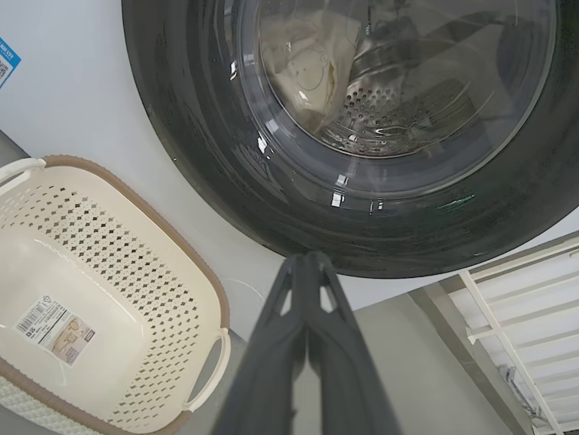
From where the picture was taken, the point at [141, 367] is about 0.485 meters away.
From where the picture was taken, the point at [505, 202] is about 0.347 meters away.
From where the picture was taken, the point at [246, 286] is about 0.553 meters away.
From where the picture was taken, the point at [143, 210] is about 0.451 meters away.
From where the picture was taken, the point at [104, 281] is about 0.504 meters away.
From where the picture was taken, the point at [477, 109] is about 0.354 meters away.
